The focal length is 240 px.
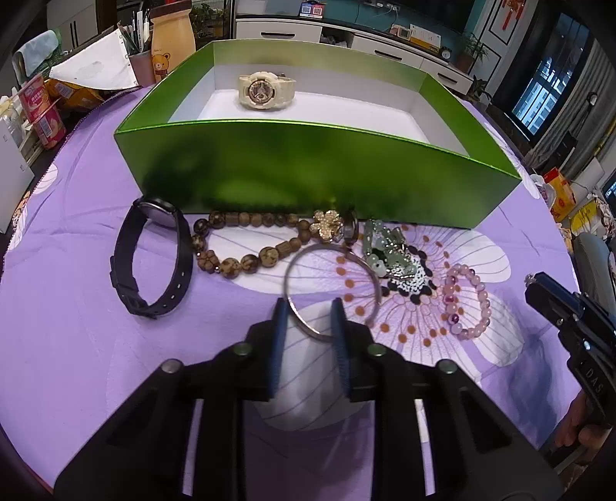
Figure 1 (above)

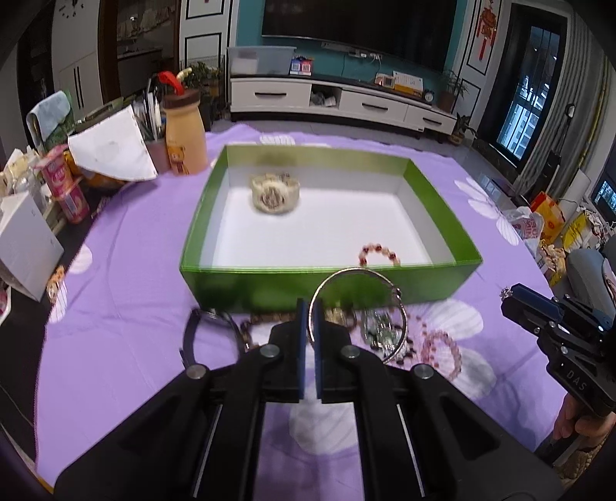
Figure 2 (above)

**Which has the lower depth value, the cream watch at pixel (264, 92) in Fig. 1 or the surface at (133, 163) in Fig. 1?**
the surface at (133, 163) in Fig. 1

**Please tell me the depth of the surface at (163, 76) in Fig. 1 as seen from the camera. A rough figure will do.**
23cm

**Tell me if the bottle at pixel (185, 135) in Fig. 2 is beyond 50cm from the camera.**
no

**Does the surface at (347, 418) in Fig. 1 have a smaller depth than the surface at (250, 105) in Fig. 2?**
yes

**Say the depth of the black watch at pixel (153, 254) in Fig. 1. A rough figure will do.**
13cm

